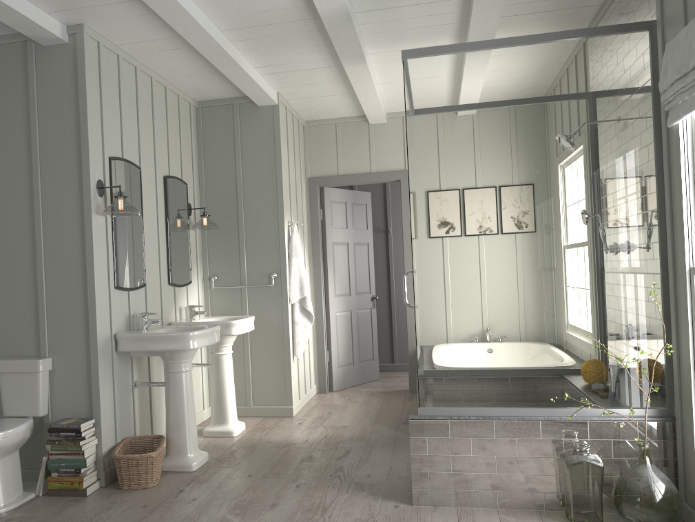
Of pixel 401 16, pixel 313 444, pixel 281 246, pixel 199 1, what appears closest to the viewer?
pixel 199 1

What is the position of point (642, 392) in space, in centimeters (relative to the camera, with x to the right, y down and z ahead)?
(142, 64, 305)

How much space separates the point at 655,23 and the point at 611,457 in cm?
209

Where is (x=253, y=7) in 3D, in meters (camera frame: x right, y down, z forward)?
(-0.55, -1.47, 3.54)

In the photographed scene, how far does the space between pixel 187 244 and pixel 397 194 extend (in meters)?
3.19

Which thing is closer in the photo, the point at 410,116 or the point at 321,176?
the point at 410,116

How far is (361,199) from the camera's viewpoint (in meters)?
6.75

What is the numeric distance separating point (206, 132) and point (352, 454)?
3.02 meters

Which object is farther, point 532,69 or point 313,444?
point 313,444

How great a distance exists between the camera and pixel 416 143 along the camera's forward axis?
10.5 feet

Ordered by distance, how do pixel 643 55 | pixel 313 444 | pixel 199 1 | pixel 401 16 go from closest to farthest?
pixel 643 55, pixel 199 1, pixel 401 16, pixel 313 444

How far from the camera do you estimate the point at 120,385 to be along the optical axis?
379 centimetres

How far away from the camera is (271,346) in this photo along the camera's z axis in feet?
17.1

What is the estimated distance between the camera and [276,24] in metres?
3.80

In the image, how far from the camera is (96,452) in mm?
3544

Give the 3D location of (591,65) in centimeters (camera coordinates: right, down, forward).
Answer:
(119, -96, 310)

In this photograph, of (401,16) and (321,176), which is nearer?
(401,16)

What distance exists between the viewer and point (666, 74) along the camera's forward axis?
2.79m

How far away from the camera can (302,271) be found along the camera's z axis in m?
5.31

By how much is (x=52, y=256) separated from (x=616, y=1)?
3.65 meters

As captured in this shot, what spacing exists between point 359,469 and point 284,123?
121 inches

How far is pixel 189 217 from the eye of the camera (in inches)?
199

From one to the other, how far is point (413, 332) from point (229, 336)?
6.88ft
